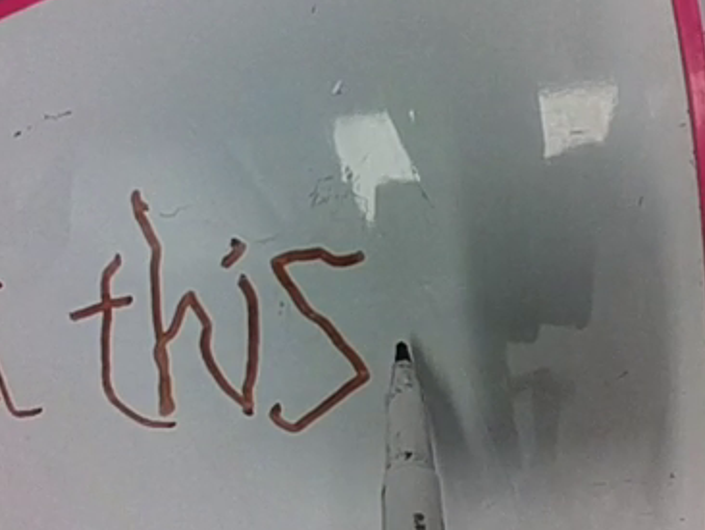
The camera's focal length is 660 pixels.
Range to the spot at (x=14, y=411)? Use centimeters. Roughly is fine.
19
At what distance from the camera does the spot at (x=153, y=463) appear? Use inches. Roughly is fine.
7
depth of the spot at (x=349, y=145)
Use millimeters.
143
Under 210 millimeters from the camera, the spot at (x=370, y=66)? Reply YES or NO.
YES
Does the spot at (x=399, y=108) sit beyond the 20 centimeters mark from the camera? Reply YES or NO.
NO
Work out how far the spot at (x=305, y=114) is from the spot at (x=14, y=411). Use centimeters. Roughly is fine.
13
